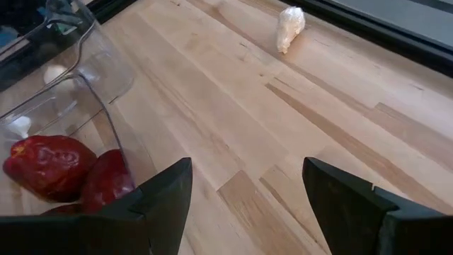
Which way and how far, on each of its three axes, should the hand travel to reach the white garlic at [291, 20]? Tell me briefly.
That's 2.8 in right, 3.3 in up and 9.6 in forward.

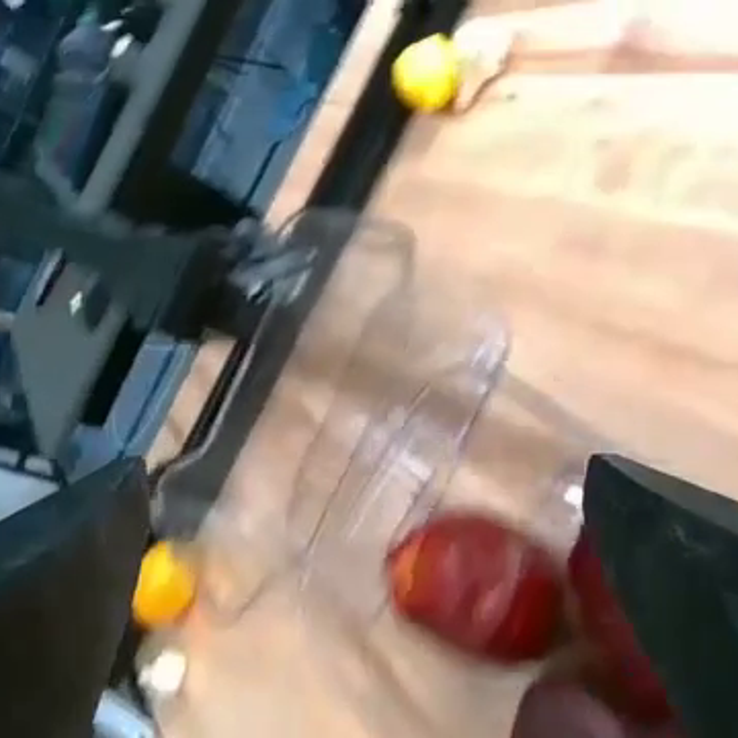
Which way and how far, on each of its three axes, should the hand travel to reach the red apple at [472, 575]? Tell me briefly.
That's 2.3 in right, 5.4 in down and 6.1 in forward.

